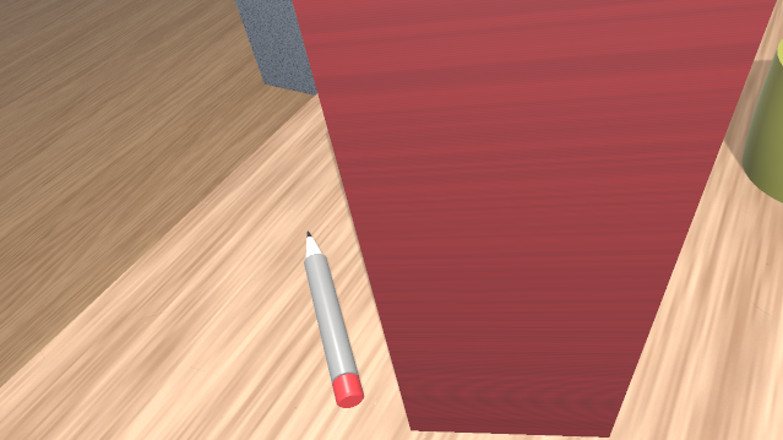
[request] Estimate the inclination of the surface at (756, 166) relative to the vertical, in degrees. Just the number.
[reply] 7
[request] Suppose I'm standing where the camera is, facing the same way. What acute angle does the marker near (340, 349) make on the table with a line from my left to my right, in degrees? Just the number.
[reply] 74
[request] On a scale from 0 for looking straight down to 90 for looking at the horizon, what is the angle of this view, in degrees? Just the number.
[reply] 45
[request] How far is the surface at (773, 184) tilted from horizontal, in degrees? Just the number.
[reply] 83
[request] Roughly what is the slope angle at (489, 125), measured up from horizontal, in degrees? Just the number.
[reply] 90
